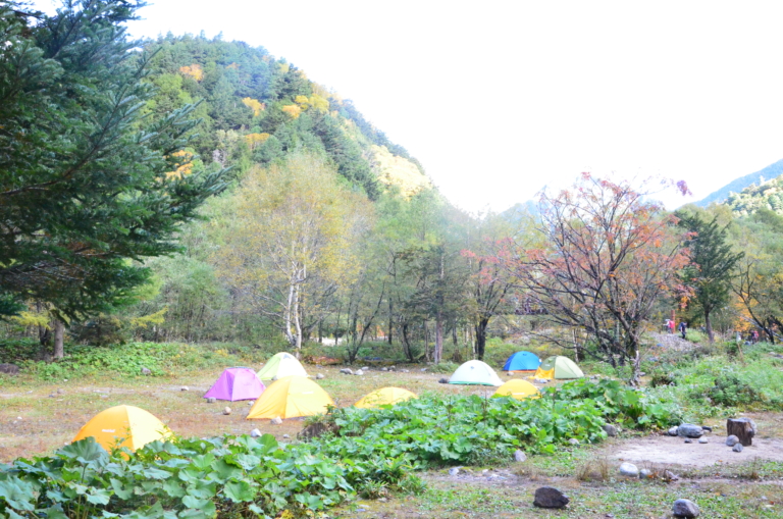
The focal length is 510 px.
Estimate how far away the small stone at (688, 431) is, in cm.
596.1
